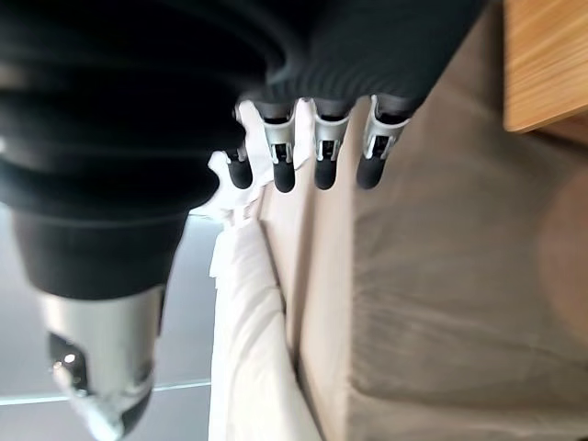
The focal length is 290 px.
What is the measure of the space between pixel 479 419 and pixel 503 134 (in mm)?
338

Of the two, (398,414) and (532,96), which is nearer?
(532,96)

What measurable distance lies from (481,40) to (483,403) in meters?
0.431

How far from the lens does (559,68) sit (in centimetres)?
25.3

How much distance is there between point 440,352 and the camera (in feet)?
1.136

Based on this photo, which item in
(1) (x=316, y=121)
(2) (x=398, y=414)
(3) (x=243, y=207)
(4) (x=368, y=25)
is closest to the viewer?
(4) (x=368, y=25)

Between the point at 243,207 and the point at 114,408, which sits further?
the point at 243,207

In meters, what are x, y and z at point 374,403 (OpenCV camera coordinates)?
(0.110, 0.198, 0.340)

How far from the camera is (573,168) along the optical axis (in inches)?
14.57

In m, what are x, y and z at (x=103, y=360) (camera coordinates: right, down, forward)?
(-0.043, 0.030, 0.070)

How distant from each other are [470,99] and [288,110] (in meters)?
0.327

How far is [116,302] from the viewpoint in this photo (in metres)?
0.062

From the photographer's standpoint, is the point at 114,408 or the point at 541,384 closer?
the point at 114,408

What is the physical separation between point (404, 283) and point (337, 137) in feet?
0.826

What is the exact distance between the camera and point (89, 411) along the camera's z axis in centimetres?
7.7

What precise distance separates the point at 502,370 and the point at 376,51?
1.405 feet

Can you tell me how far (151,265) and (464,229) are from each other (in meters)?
0.379

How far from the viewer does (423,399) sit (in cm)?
34.0

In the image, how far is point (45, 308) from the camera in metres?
0.063

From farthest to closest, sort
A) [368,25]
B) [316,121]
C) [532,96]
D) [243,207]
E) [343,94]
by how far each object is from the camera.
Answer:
[243,207] → [532,96] → [316,121] → [343,94] → [368,25]

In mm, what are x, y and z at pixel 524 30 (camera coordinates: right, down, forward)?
(241, -202, 282)

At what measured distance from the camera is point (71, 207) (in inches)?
2.01

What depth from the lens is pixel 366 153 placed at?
14.8cm
